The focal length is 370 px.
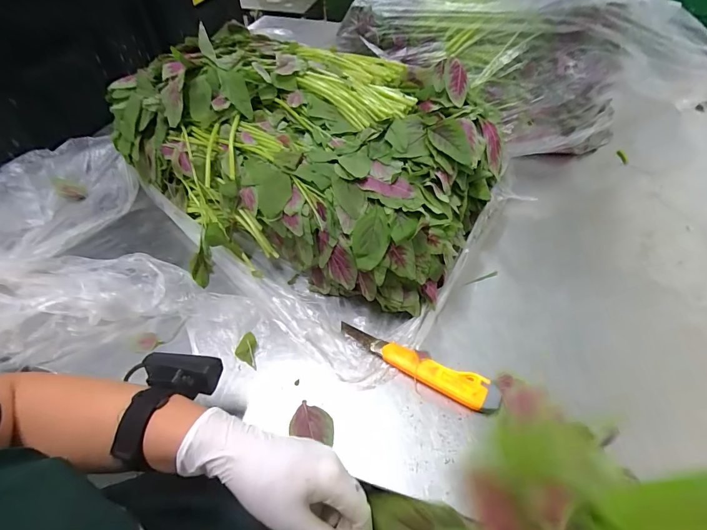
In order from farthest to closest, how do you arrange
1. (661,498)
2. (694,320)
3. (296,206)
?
(694,320) > (296,206) > (661,498)

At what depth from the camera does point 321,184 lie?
0.475 meters

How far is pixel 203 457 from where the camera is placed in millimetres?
289

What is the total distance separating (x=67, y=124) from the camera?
0.718 m

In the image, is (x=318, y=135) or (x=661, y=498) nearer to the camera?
(x=661, y=498)

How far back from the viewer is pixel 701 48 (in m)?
0.738

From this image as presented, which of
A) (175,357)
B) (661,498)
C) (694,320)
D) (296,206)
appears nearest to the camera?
(661,498)

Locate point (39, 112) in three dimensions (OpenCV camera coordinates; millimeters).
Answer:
(-580, -281, 689)

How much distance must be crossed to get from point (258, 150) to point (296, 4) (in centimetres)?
234.0

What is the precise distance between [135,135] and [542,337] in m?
0.673

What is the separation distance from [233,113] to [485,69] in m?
0.510

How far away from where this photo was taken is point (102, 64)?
2.801ft

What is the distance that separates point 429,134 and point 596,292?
13.32 inches

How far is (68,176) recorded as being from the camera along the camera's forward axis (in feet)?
2.287

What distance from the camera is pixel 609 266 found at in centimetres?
57.5

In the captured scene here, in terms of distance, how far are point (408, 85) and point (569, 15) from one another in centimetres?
36.2

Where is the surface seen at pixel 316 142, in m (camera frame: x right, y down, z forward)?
(-0.054, -0.177, 0.537)

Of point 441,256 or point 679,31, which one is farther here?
point 679,31

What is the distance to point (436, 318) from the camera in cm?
49.9

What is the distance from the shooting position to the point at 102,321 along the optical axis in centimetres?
49.6

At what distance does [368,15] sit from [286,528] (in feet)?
2.706

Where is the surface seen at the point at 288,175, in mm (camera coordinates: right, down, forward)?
(-84, -115, 483)
